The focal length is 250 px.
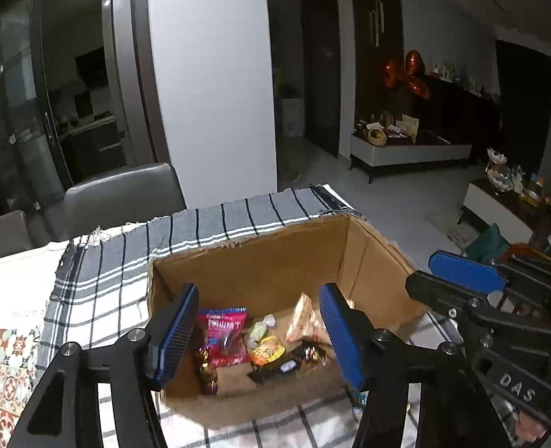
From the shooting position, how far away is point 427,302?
0.116 meters

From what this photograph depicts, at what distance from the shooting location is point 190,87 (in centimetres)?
103.0

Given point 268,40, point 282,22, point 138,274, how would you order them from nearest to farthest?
point 138,274
point 268,40
point 282,22

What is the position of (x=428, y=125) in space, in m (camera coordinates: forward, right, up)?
(2.298, 1.801, 1.137)

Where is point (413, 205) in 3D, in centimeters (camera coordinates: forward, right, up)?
(193.1, 122.7, 16.4)

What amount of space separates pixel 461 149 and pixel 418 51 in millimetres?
1350

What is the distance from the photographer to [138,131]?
1.172 m

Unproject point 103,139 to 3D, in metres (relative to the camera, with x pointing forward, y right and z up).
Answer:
(2.459, -2.192, 1.096)

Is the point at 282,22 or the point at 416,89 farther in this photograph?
the point at 282,22

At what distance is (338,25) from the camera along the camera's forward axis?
1879 mm

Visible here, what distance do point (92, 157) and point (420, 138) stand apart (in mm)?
4040

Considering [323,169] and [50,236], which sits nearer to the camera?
[50,236]

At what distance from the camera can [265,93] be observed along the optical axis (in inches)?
46.10

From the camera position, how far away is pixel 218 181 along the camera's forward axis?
137.4 cm

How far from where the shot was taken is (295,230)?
0.264m

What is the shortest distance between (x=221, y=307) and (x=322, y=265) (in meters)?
0.139

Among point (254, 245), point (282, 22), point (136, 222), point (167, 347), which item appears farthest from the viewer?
point (282, 22)

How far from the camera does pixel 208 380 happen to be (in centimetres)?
24.1

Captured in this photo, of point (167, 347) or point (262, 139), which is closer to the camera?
point (167, 347)

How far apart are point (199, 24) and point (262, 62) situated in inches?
15.22

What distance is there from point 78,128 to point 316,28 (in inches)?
128.57

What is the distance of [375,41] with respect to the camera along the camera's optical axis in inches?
67.67

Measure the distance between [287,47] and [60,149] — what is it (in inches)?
120.94
